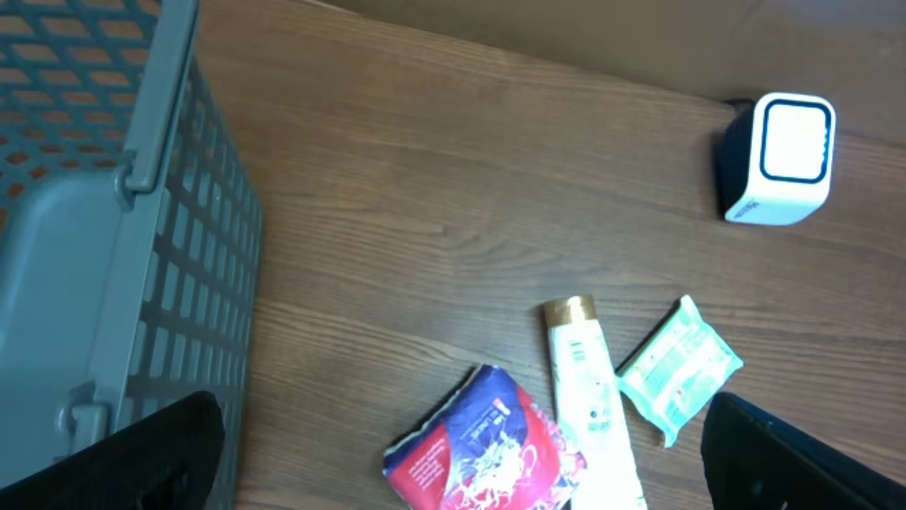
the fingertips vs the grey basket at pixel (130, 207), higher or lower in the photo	lower
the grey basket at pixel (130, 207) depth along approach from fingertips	4.9 inches
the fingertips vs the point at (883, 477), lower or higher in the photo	higher
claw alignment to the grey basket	5.8 inches left / 0.0 inches up
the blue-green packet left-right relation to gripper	right
